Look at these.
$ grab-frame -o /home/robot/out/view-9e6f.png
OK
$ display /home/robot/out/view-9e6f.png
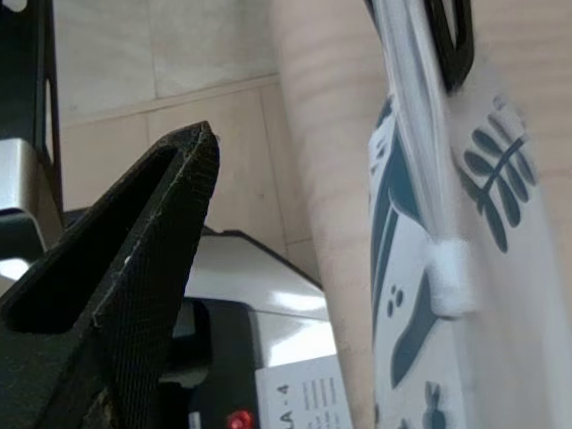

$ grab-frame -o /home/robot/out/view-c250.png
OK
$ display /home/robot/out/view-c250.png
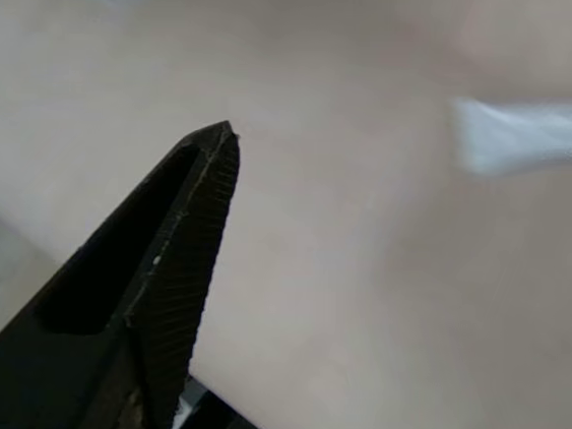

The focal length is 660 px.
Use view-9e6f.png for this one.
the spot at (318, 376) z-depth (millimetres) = 777
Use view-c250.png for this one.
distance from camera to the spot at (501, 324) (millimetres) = 167
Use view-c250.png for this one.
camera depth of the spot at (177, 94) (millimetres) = 202
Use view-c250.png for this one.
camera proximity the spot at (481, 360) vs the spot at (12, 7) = spot at (481, 360)
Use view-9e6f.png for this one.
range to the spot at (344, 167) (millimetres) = 268
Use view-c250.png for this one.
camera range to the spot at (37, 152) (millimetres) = 224
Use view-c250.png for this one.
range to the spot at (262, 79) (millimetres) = 190
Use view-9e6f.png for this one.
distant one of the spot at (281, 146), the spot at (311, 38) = spot at (281, 146)
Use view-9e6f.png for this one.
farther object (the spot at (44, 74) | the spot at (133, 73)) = spot at (133, 73)
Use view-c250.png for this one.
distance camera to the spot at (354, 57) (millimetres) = 178
